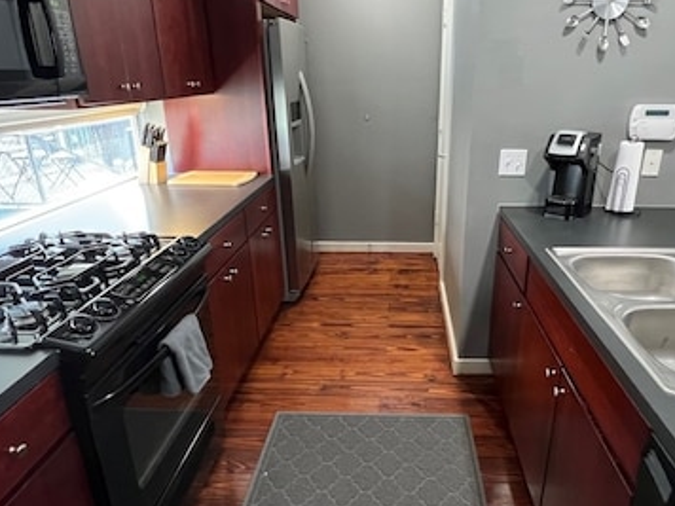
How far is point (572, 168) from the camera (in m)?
2.049
